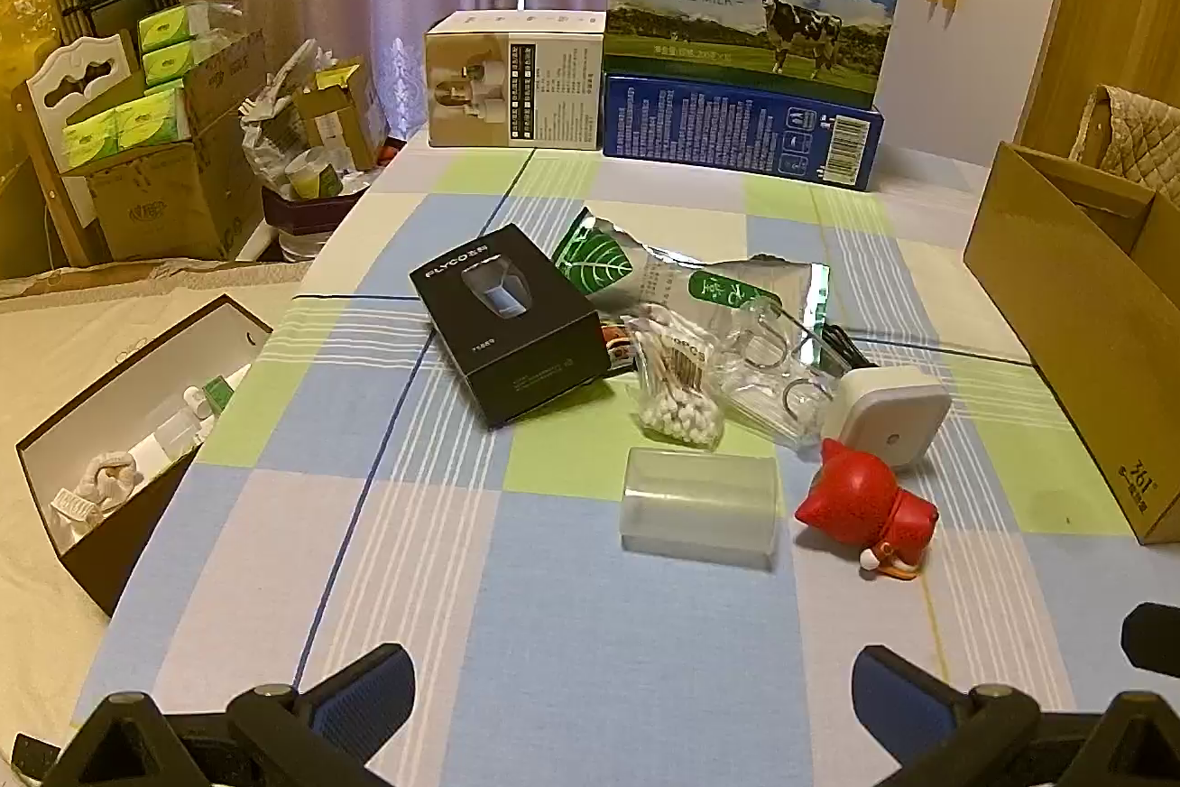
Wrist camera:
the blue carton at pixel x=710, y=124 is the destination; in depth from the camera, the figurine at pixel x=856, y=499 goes farther
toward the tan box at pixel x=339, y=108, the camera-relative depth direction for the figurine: farther
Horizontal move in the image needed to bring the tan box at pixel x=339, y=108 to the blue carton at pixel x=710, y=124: right.
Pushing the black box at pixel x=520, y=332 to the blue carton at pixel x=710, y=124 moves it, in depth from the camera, farther
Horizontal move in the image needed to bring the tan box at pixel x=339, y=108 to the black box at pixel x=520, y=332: right.
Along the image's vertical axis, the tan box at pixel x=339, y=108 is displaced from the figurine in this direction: up.
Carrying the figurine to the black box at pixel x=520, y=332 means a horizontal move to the left in the frame.
